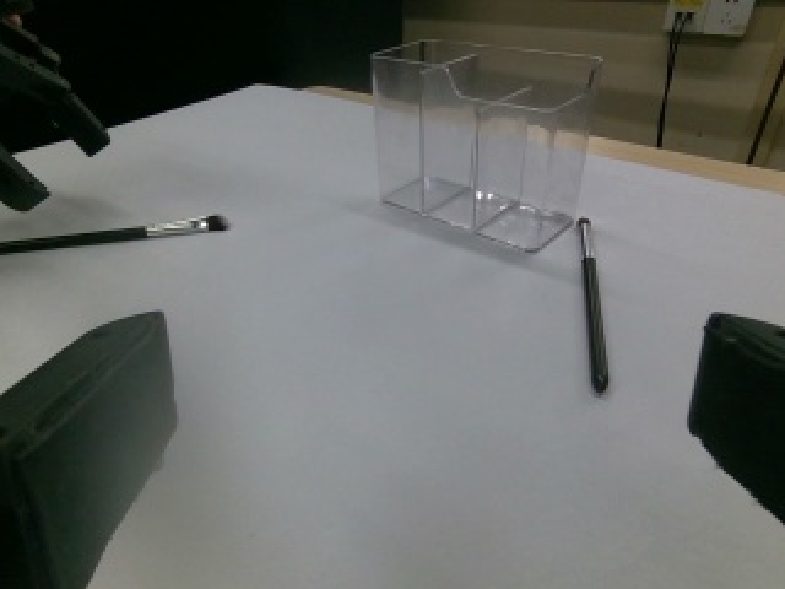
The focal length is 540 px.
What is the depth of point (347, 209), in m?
0.380
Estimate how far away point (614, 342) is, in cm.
25.0
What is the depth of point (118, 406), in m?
0.071
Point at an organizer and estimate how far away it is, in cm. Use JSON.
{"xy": [482, 104], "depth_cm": 29.0}
